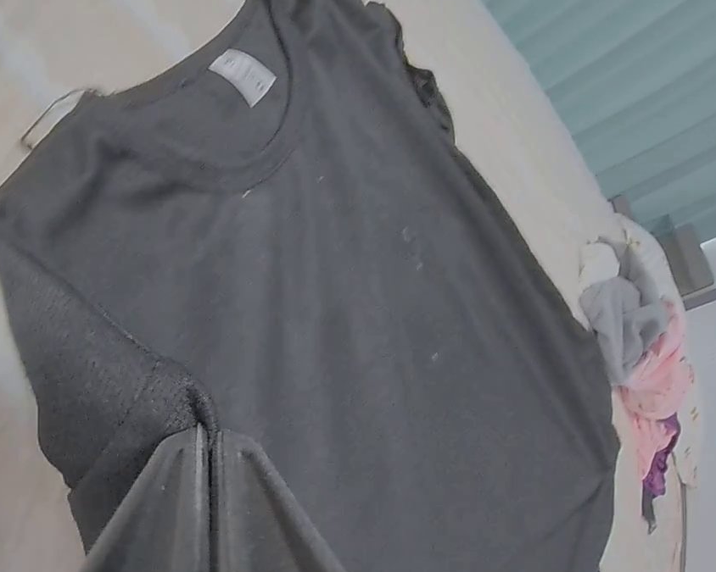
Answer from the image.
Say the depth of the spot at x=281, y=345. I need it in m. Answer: 0.175 m
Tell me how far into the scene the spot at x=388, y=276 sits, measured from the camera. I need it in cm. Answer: 24.9 cm
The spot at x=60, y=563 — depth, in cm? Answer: 9.6 cm
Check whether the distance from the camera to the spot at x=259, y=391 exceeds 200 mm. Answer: No
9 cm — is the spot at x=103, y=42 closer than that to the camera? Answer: No
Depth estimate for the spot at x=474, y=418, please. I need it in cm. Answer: 28.0 cm
